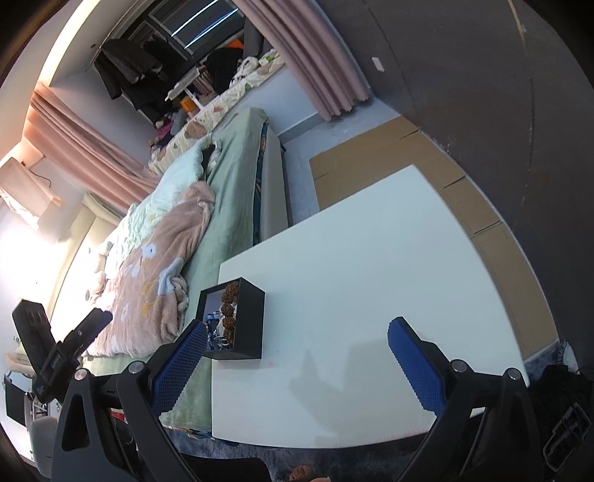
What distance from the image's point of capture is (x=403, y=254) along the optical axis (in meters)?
0.278

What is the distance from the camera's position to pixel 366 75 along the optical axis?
1218mm

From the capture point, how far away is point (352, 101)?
1.358 meters

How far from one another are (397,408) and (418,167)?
1.005m

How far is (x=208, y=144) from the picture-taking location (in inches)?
40.74

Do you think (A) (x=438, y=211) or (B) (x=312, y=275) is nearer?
(A) (x=438, y=211)

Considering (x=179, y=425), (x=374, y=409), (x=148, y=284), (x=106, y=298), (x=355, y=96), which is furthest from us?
(x=355, y=96)

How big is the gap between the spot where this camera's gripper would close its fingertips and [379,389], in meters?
0.168

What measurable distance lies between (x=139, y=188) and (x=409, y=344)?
2.431m

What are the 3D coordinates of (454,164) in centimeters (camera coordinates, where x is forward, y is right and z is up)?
(76.8, 69.3, 39.2)

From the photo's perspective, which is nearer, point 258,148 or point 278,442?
point 278,442

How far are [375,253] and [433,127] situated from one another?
0.943m

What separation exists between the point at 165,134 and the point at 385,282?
2.664 metres

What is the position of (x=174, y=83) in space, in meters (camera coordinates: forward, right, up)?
(1.767, -1.394, 1.944)

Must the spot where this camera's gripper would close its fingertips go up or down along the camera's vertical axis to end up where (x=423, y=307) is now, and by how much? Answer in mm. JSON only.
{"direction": "down", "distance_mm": 25}

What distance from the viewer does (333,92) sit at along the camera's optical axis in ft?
4.270

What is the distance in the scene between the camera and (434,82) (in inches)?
21.50

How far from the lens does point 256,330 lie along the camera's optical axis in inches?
13.11

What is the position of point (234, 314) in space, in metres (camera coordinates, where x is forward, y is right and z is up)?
(0.307, -0.088, -0.085)

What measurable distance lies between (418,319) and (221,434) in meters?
0.347

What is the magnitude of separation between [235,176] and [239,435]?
78.4cm

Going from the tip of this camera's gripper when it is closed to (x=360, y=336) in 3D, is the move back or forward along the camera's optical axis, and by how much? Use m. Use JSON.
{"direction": "forward", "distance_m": 0.129}

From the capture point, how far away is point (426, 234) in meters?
0.268

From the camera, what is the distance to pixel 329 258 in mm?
347

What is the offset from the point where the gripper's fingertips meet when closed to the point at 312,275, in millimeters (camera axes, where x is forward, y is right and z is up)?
(219, 23, 4)

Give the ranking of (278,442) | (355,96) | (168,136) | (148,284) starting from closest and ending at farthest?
(278,442)
(148,284)
(355,96)
(168,136)

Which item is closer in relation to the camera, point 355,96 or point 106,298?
point 106,298
